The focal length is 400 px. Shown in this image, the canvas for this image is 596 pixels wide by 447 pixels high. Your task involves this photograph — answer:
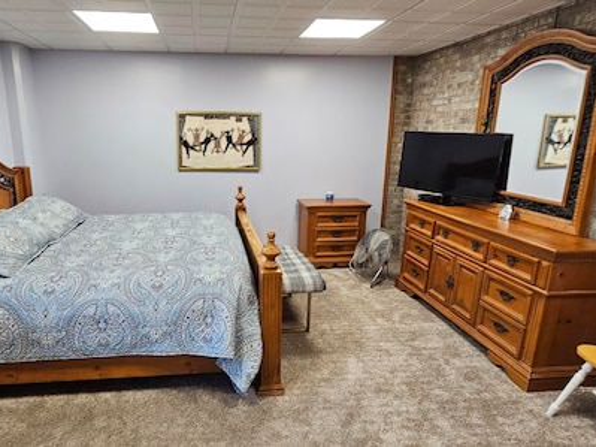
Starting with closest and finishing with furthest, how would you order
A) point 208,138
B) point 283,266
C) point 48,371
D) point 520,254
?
point 48,371
point 520,254
point 283,266
point 208,138

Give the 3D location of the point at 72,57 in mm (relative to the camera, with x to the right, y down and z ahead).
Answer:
(-2300, -1686, 3851)

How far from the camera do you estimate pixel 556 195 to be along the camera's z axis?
114 inches

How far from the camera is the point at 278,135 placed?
178 inches

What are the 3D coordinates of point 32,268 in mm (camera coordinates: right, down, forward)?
(-1552, 262, 2179)

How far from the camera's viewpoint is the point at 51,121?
3.95 metres

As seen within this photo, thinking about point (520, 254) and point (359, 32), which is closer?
point (520, 254)

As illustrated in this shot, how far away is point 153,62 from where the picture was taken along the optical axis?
4041 mm

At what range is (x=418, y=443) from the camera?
2034 millimetres

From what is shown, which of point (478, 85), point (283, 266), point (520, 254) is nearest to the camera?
point (520, 254)

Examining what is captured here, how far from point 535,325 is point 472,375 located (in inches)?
18.9

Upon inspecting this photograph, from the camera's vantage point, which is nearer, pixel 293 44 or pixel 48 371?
pixel 48 371

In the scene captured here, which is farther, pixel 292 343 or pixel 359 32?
pixel 359 32

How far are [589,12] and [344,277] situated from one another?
275cm

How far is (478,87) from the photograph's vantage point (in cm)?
367

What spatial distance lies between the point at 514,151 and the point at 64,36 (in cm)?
378

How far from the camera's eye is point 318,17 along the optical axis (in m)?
2.95

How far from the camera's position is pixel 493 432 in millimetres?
2152

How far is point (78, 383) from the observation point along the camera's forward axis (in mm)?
2245

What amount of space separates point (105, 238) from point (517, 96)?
329 centimetres

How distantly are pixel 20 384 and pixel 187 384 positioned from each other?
980 millimetres

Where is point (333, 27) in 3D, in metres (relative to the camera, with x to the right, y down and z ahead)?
(0.27, -1.61, 3.38)

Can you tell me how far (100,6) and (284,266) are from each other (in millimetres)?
2196
